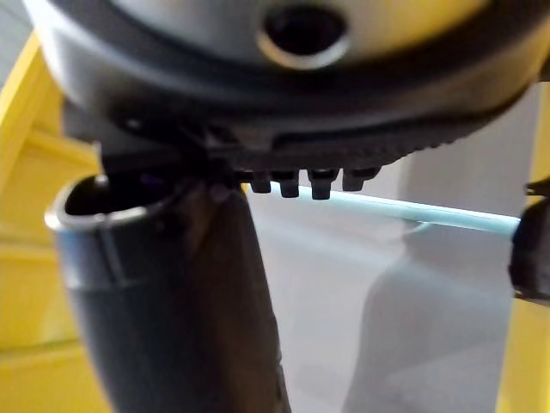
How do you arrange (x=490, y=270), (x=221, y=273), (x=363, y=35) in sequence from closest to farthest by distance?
(x=363, y=35) → (x=221, y=273) → (x=490, y=270)

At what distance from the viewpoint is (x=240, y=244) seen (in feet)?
0.236

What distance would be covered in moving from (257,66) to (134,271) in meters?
0.048

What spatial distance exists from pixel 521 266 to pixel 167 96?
0.399 feet

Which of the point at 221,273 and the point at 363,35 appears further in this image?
the point at 221,273

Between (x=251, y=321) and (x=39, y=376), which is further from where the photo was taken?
(x=39, y=376)

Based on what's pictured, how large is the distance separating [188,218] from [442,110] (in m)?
0.062

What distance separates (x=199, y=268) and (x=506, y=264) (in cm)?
12.7

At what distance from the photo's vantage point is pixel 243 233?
0.234 ft

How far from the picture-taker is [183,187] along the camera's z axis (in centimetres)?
5.8

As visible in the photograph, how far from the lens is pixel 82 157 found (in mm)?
147

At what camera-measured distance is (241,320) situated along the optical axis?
0.071 m

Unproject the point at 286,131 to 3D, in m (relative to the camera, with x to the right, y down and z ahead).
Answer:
(0.001, -0.017, 0.056)

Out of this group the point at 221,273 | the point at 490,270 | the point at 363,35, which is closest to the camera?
the point at 363,35

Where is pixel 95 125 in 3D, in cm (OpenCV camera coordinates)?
(-4.1, -1.9, 5.7)

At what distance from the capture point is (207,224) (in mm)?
63

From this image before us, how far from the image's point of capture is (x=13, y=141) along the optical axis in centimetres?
11.7

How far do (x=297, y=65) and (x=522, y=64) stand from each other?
6.3 centimetres

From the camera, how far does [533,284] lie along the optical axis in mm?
117

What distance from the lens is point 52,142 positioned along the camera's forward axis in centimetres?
12.8

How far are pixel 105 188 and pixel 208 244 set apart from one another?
2.6 centimetres

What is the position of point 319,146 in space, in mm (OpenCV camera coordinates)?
(9, -15, 61)
